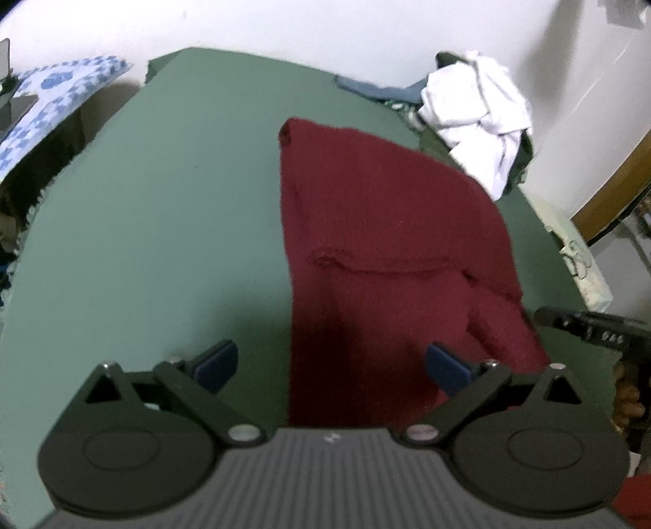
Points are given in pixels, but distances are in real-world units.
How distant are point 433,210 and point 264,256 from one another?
0.557ft

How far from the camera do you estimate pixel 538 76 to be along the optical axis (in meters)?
0.605

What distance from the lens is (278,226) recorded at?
258mm

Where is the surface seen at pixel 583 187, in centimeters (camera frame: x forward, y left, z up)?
(103.6, -116.7, 39.3)

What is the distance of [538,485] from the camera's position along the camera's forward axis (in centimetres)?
3.6

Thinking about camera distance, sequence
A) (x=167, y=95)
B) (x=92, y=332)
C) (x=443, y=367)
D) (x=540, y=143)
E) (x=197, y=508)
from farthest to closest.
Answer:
1. (x=540, y=143)
2. (x=167, y=95)
3. (x=92, y=332)
4. (x=443, y=367)
5. (x=197, y=508)

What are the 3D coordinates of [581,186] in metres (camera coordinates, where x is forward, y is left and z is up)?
(1.032, -1.148, 0.395)

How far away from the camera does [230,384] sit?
169 millimetres

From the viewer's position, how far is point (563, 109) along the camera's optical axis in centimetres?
69.8

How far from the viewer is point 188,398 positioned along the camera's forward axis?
0.071 metres

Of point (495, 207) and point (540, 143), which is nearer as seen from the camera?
point (495, 207)

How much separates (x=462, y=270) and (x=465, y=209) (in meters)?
0.091

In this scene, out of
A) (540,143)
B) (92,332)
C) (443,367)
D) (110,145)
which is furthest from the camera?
(540,143)

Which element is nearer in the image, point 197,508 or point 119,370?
point 197,508

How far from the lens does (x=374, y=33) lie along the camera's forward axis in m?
0.520

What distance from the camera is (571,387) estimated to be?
0.068m

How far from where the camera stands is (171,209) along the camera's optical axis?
22.5cm

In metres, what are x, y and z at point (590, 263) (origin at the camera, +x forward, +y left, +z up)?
(0.985, -1.118, 0.033)

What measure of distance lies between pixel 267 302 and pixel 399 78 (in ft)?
2.206

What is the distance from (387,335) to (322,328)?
0.045 metres

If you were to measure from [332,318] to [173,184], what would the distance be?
189 mm

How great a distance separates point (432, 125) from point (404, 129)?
64mm
